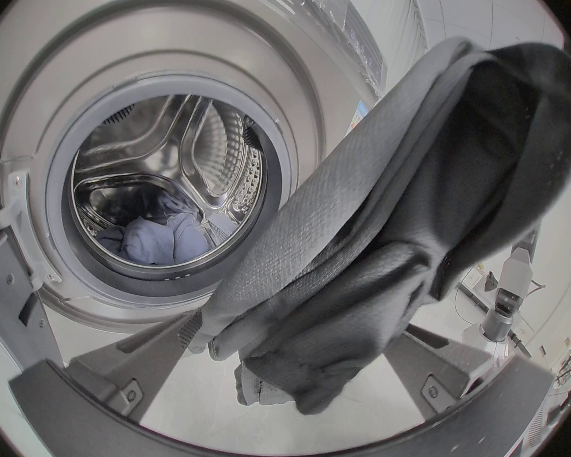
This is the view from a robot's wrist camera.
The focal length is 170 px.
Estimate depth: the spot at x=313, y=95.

The distance between the lens and the spot at x=313, y=95 is 0.186 meters.

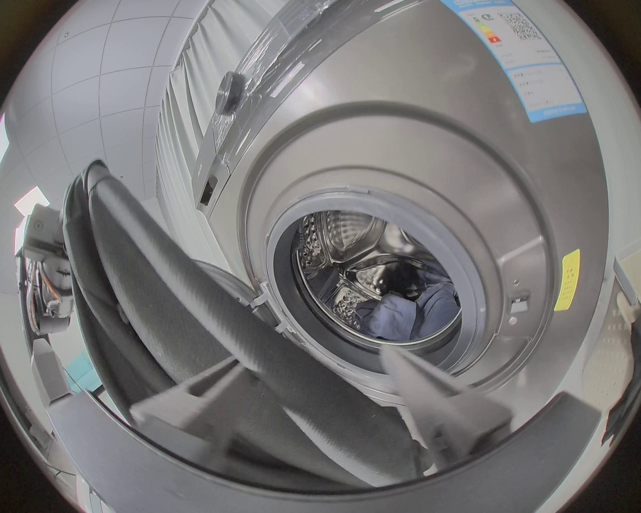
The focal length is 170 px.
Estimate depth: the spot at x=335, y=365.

The distance between the lens and the spot at x=335, y=365 is 0.321 meters.

